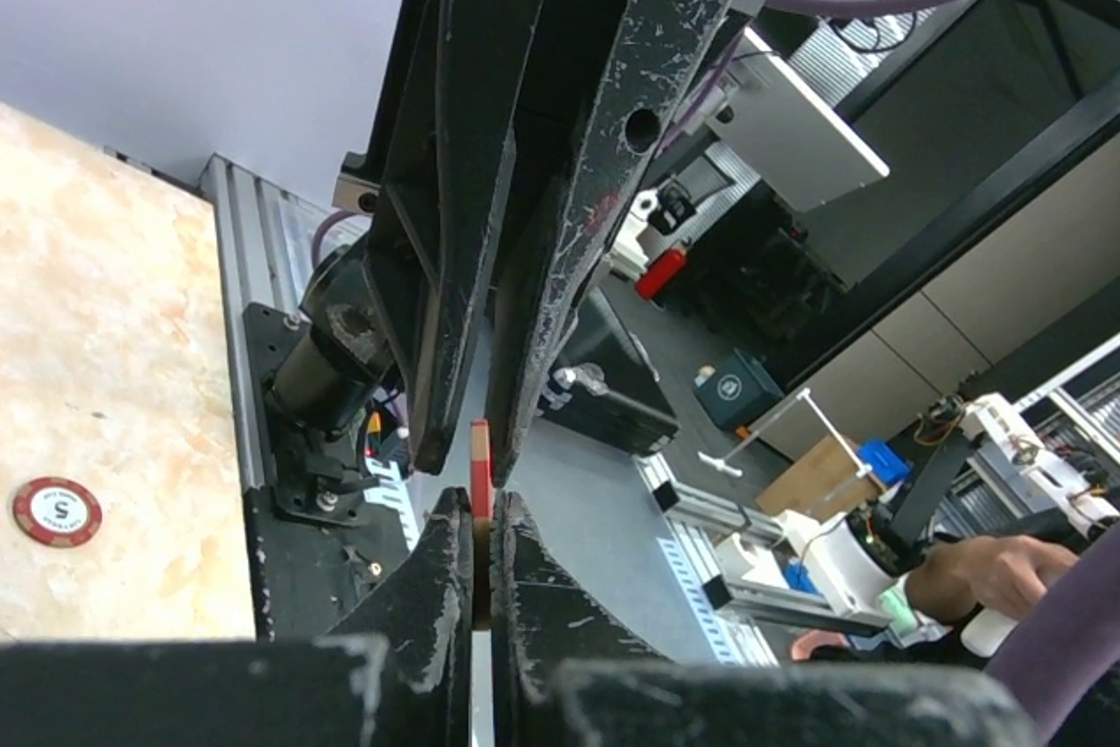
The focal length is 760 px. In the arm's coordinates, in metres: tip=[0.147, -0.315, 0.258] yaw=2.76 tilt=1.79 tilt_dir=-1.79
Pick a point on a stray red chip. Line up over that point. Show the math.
Stray red chip: pixel (53, 508)
Going straight down, the gripper lands: below the image
Offset right in the image: about -0.082 m
Offset up in the image: about 0.164 m
Image right, in the arm's axes = (cos(yaw), sin(yaw)) = (cos(2.76), sin(2.76)) = (-0.928, 0.372)
Image up, in the arm's axes = (-sin(yaw), cos(yaw)) = (-0.372, -0.928)
Move = offset right * image right + offset up * image up = -0.082 * (-0.928, 0.372) + 0.164 * (-0.372, -0.928) = (0.015, -0.183) m
New position = tip + move = (0.147, -0.315) + (0.015, -0.183) = (0.162, -0.498) m
Distance to move = sqrt(0.015^2 + (-0.183)^2) = 0.184 m
Lined up before moving (within 0.02 m)? 0.184 >= 0.02, so no
